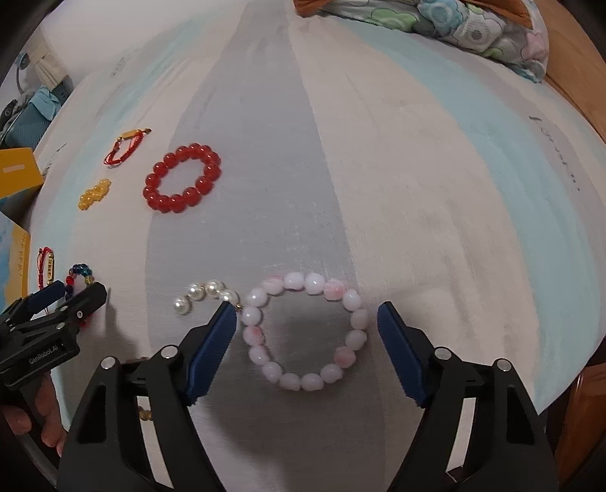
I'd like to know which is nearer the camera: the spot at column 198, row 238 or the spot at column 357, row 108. the spot at column 198, row 238
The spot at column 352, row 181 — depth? 0.161 m
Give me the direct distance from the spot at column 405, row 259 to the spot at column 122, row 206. 0.245 m
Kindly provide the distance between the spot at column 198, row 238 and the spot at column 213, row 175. 0.053 m
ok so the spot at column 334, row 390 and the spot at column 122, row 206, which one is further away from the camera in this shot the spot at column 122, row 206
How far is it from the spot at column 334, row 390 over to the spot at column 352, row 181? 0.138 m
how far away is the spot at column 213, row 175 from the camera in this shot 0.167 m
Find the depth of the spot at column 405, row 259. 0.137 m
